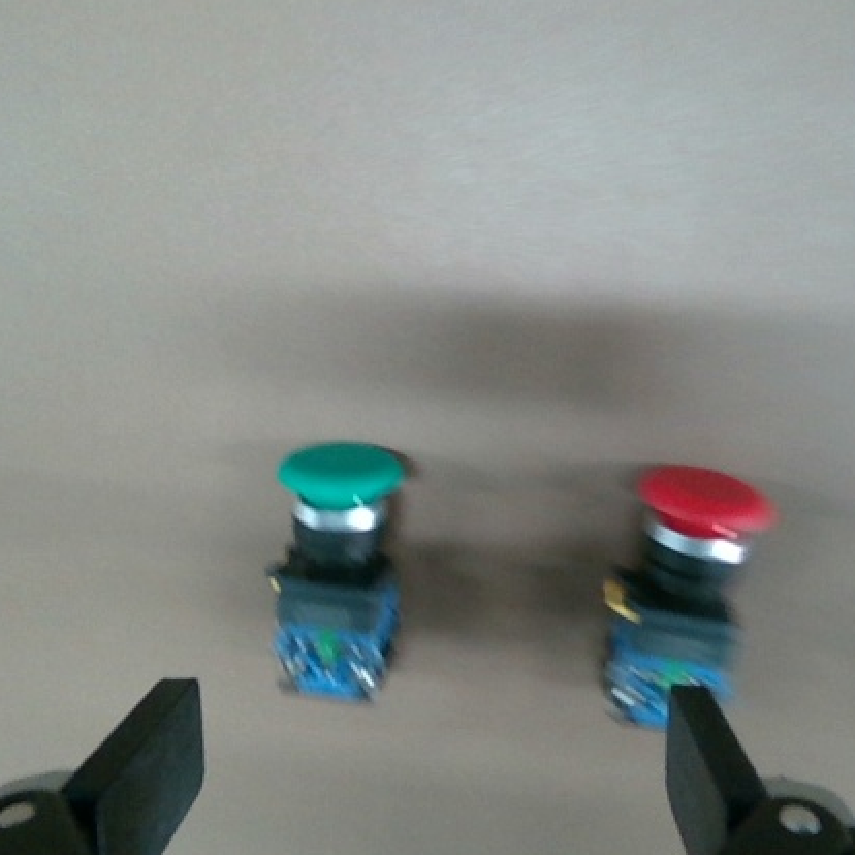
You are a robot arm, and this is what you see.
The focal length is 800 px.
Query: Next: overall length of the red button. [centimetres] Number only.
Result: 4.0
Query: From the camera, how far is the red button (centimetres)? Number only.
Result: 23.9
